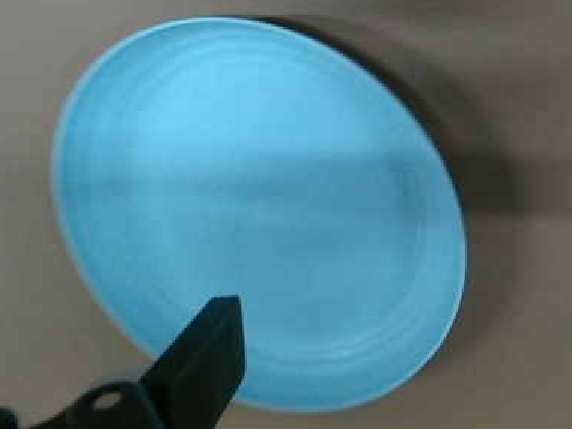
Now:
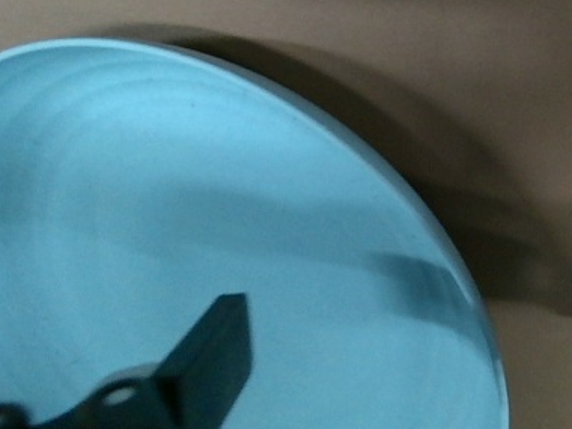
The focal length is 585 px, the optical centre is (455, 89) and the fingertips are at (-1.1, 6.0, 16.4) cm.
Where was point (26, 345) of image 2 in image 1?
[133, 267]
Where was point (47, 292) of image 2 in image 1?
[147, 229]
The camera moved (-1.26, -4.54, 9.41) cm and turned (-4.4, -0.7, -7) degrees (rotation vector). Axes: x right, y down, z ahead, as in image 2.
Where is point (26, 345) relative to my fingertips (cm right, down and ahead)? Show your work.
Match in image 1: (133, 267)
Lens distortion: small
With the camera's turn undone = (133, 267) rotated by (4.4, 0.7, 7) degrees = (132, 179)
Parallax in y = 179 - 345 = -166 px
Pixels from centre = 179 - 89 = 90 px
Depth = (focal length * move down - pixels from centre * move ahead) / parallax = (585 * (-4.54) - 90 * 9.41) / (-166) = (-2655.9 - 846.9) / (-166) = -3502.8 / (-166) = 21.1 cm
Right of the camera ≈ -15.7 cm
Down from the camera ≈ 9.4 cm
Offset = (right, down, depth) - fingertips = (-15.7, 9.4, 21.1) - (-1.1, 6.0, 16.4) = (-14.6, 3.4, 4.7) cm
Would the fingertips close on that exact spot? no
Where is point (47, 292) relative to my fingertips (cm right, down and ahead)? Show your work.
Match in image 1: (147, 229)
Lens distortion: small
With the camera's turn undone = (147, 229) rotated by (4.4, 0.7, 7) degrees = (148, 144)
Parallax in y = 144 - 292 = -148 px
Pixels from centre = 144 - 89 = 55 px
Depth = (focal length * move down - pixels from centre * move ahead) / parallax = (585 * (-4.54) - 55 * 9.41) / (-148) = (-2655.9 - 517.55) / (-148) = -3173.45 / (-148) = 21.4 cm
Right of the camera ≈ -15.1 cm
Down from the camera ≈ 7.6 cm
Offset = (right, down, depth) - fingertips = (-15.1, 7.6, 21.4) - (-1.1, 6.0, 16.4) = (-14.0, 1.6, 5.0) cm
Would the fingertips close on that exact spot? no
